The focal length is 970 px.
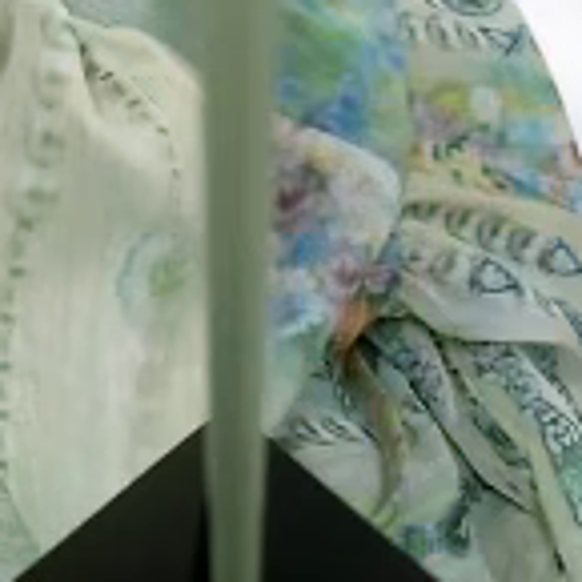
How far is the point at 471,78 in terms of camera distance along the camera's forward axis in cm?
30.8

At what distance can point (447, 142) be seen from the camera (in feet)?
0.981

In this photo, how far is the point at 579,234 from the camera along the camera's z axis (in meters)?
0.299

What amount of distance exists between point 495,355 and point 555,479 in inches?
1.47

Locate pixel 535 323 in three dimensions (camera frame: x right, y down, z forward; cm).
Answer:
(6.7, 0.9, 27.1)

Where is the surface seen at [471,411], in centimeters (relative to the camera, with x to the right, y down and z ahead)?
(5.2, 3.5, 28.7)

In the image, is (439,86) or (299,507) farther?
(439,86)

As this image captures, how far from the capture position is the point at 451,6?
312 mm

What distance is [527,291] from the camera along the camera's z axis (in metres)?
0.276

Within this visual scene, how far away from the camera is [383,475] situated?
0.241 meters

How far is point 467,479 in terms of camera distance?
0.290 meters

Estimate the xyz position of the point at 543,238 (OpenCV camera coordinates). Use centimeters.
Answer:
(7.3, -1.5, 28.9)

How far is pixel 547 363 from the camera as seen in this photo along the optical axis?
0.286 m

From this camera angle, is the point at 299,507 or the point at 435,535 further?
the point at 435,535

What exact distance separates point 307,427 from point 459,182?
0.305ft

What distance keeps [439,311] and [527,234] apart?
3.8cm

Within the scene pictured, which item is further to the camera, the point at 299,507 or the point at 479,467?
the point at 479,467

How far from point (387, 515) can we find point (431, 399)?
0.177 ft

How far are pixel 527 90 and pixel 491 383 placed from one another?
9.9cm

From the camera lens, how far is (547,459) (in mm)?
271
